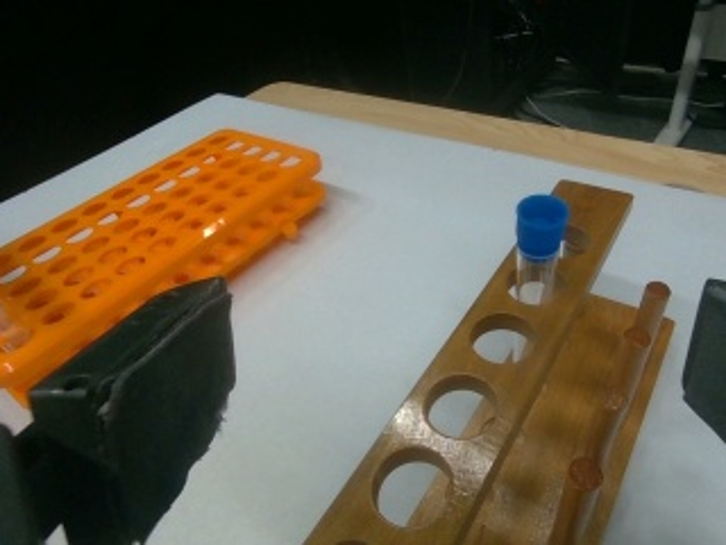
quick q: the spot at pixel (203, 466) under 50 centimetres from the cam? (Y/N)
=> Y.
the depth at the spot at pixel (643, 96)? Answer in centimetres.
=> 179.0 centimetres.
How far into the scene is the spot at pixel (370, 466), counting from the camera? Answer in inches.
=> 5.6 inches.
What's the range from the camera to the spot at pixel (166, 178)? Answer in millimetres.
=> 392 millimetres.
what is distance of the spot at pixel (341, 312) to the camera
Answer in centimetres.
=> 31.6 centimetres.
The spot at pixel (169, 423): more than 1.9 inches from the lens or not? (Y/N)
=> Y.
